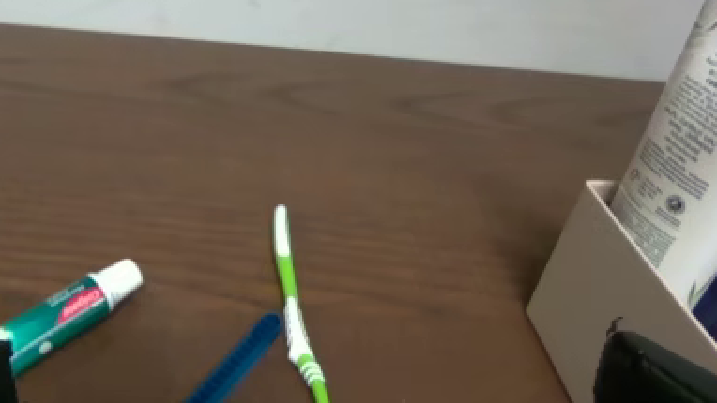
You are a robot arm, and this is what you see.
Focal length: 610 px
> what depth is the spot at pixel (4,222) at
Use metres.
Around 0.342 metres.
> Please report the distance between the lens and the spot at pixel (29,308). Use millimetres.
About 298 millimetres from the camera.
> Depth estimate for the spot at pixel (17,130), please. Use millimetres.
414 millimetres from the camera.
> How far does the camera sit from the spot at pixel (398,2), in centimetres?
Somewhere near 59.4 centimetres.
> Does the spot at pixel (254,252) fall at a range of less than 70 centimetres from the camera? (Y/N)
Y
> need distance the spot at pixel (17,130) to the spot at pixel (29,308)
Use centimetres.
Around 17.5 centimetres, point to point.
